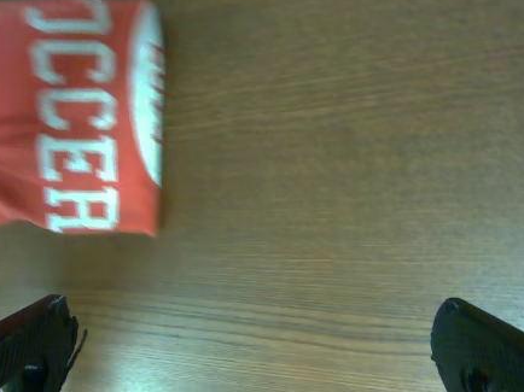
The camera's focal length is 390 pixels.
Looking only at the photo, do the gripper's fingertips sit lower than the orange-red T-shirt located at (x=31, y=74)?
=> yes
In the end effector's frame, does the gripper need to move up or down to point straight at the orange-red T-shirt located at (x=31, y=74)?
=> up
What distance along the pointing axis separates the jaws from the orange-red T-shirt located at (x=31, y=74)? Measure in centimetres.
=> 20.2 centimetres
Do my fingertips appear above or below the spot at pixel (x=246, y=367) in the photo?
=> above
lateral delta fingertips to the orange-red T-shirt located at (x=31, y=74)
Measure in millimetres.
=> 155 millimetres to the left
